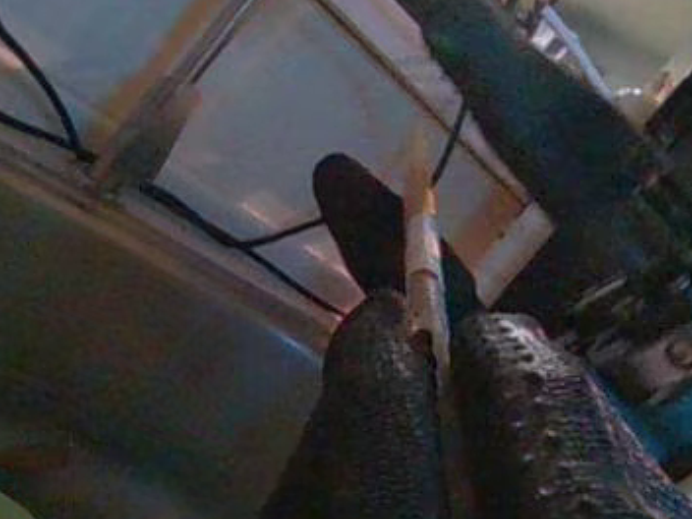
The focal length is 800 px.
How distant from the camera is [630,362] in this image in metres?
0.167

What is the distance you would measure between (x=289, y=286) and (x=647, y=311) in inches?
19.83

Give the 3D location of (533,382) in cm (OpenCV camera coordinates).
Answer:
(1.7, 1.1, 7.1)

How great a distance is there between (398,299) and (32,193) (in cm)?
42.6

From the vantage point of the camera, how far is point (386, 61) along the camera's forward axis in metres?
0.624

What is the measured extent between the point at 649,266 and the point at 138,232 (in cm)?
41.6

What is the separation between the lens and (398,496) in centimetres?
6.0

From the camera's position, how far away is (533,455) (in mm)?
63

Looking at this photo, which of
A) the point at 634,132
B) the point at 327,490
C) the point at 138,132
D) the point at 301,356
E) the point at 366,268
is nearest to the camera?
the point at 327,490

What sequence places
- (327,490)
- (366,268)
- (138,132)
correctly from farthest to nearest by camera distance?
(138,132) → (366,268) → (327,490)

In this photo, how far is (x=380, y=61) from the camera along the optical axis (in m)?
0.630

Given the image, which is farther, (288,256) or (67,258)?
(288,256)

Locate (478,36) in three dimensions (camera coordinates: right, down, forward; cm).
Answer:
(2.8, -4.7, 16.6)

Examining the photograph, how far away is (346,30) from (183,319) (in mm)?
252

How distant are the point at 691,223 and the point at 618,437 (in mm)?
115

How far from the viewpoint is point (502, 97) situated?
6.52 inches

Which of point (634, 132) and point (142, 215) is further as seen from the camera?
point (142, 215)

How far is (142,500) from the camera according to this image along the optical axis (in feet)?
1.829

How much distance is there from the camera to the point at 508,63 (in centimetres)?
16.6

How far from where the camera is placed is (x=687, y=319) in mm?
167

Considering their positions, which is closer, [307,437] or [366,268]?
[307,437]

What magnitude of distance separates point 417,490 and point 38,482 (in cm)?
50.1

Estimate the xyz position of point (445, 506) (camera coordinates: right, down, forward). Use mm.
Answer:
(8, 19, 61)
